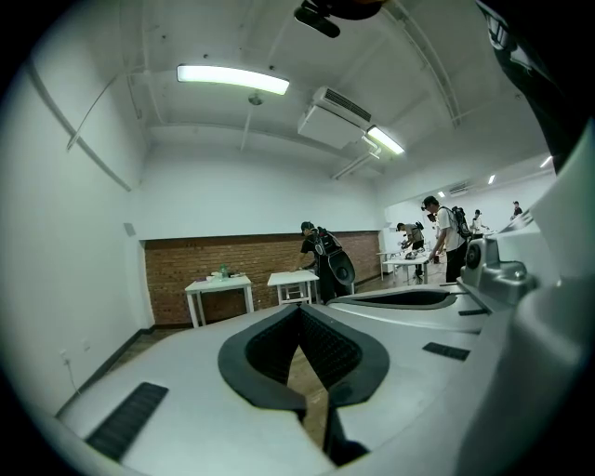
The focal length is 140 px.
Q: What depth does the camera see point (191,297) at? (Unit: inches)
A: 52.5 inches
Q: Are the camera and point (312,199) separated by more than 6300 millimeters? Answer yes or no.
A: no
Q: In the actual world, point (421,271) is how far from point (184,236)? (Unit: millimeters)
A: 4695 millimeters
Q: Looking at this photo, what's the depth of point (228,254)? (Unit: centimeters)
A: 208.5 centimeters
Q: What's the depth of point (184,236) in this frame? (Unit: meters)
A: 1.707 meters
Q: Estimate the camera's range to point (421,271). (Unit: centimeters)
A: 259.1 centimeters
